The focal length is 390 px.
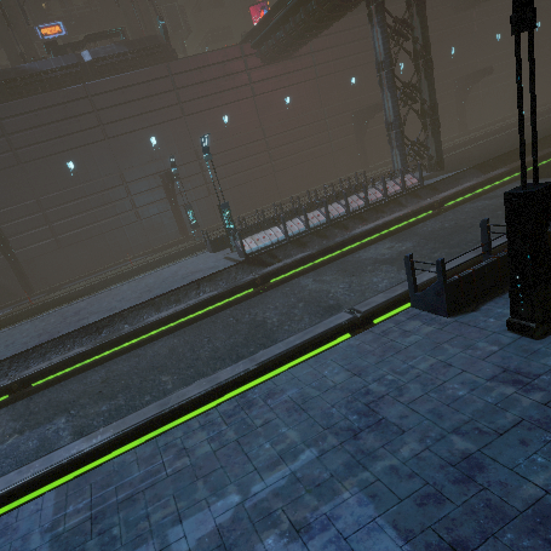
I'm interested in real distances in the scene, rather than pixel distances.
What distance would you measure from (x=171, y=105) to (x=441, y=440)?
29.9m

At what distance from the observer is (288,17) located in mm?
26565

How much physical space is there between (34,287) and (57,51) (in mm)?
17354

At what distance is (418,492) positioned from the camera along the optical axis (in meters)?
4.62

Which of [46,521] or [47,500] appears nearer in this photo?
[46,521]

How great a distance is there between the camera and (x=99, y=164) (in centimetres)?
2783

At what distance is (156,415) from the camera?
8.27 m

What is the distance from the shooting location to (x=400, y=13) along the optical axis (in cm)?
3680

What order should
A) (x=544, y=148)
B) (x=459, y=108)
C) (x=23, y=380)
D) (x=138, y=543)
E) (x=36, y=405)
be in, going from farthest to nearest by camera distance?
(x=459, y=108), (x=544, y=148), (x=23, y=380), (x=36, y=405), (x=138, y=543)

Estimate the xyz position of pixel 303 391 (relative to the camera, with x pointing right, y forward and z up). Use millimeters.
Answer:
(499, 7135, -2198)

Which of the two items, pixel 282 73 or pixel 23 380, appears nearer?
pixel 23 380

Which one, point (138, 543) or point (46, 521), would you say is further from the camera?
point (46, 521)

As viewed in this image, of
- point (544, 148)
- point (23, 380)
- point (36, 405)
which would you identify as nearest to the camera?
point (36, 405)

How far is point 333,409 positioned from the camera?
6.43 m

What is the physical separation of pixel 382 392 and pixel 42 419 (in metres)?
10.2

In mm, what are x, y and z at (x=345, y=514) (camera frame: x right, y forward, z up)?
(843, 4553, -2912)

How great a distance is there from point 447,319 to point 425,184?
617 inches

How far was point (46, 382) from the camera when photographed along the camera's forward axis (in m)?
13.1

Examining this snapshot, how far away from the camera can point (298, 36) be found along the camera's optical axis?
2746cm

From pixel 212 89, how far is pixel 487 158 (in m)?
19.6

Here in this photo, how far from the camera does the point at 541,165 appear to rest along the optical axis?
22638mm

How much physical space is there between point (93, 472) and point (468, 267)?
11.2m

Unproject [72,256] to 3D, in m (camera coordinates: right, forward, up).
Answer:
(-15.14, 27.75, 1.35)
